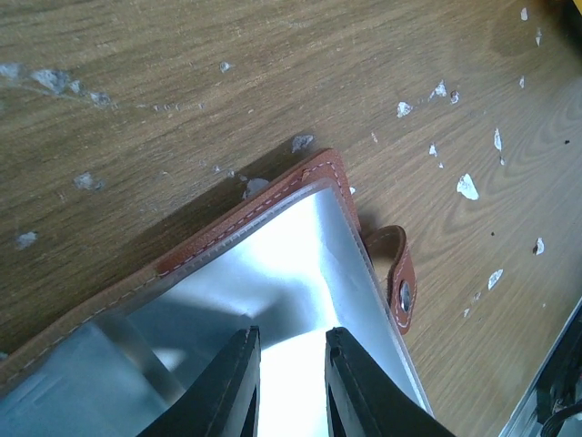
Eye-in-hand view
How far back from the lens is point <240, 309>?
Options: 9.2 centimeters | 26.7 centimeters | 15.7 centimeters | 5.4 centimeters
9.2 centimeters
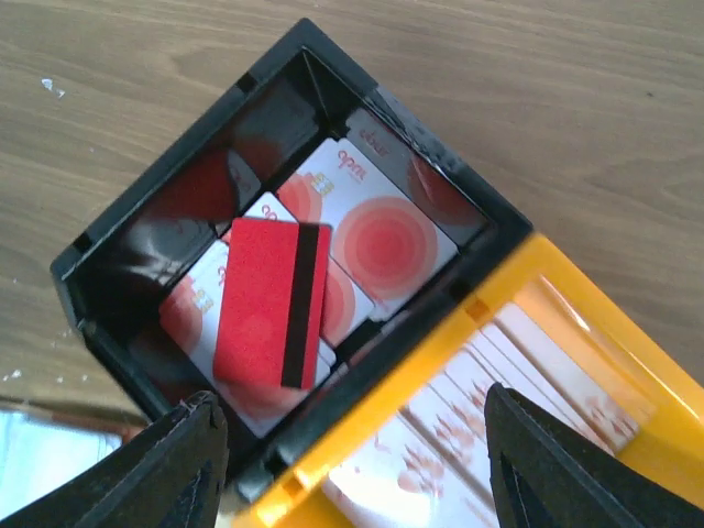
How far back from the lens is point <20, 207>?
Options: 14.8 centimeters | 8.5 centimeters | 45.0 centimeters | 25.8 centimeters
25.8 centimeters
